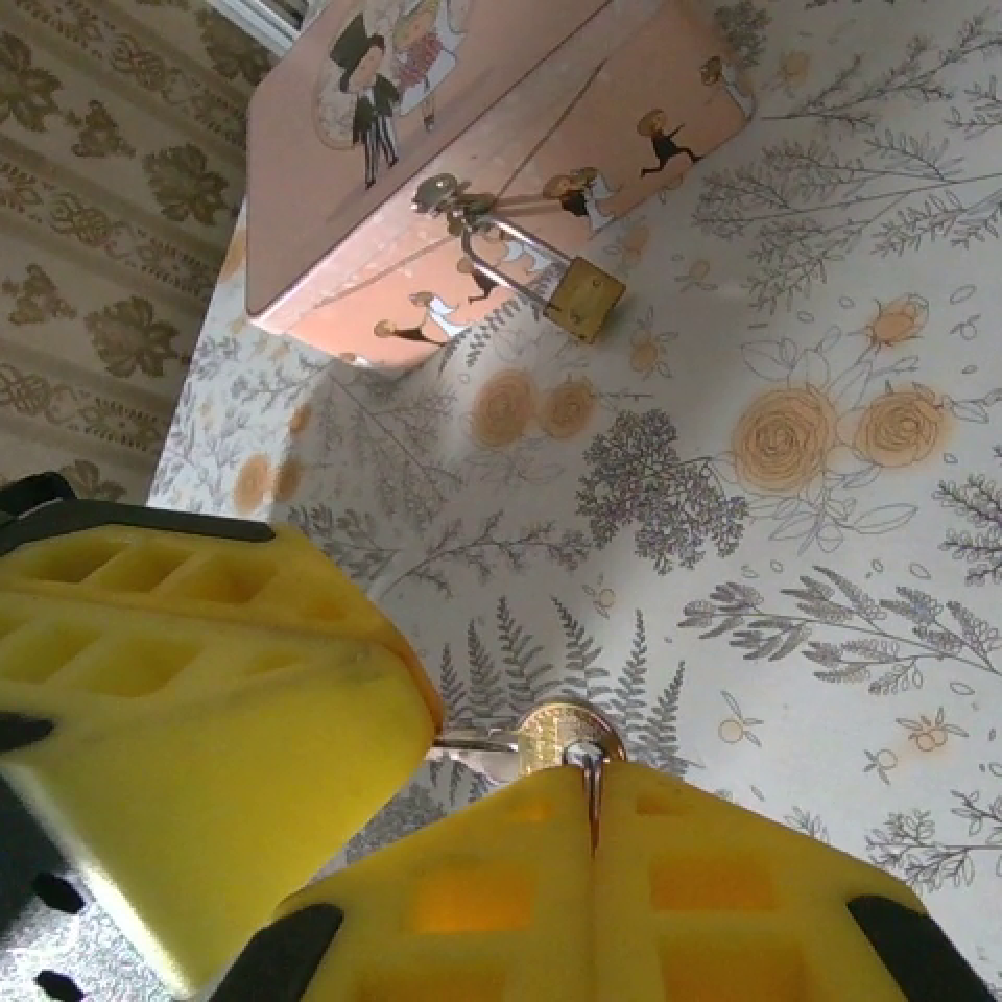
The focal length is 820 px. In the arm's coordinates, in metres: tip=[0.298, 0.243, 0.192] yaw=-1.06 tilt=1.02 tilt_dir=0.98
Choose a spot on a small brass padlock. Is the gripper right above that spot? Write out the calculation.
Small brass padlock: pixel (581, 299)
Where the gripper would land: (973, 828)
Error right in the image ~ -0.110 m
Error up in the image ~ 0.209 m
Image right, in the arm's axes = (cos(yaw), sin(yaw)) = (cos(-1.06), sin(-1.06)) = (0.489, -0.872)
Image up, in the arm's axes = (-sin(yaw), cos(yaw)) = (0.872, 0.489)
Move = error right * image right + error up * image up = -0.110 * (0.489, -0.872) + 0.209 * (0.872, 0.489) = (0.128, 0.198) m
Target = tip + move = (0.298, 0.243) + (0.128, 0.198) = (0.426, 0.441) m
Length of the move = sqrt(0.128**2 + 0.198**2) = 0.236 m
Lined up (within 0.02 m)? 0.236 >= 0.02, so no
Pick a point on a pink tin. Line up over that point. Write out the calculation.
Pink tin: pixel (474, 147)
Where the gripper would land: (973, 828)
Error right in the image ~ -0.115 m
Error up in the image ~ 0.249 m
Image right, in the arm's axes = (cos(yaw), sin(yaw)) = (cos(-1.06), sin(-1.06)) = (0.489, -0.872)
Image up, in the arm's axes = (-sin(yaw), cos(yaw)) = (0.872, 0.489)
Move = error right * image right + error up * image up = -0.115 * (0.489, -0.872) + 0.249 * (0.872, 0.489) = (0.161, 0.222) m
Target = tip + move = (0.298, 0.243) + (0.161, 0.222) = (0.459, 0.465) m
Length of the move = sqrt(0.161**2 + 0.222**2) = 0.274 m
Lined up to begin with (within 0.02 m)? 0.274 >= 0.02, so no
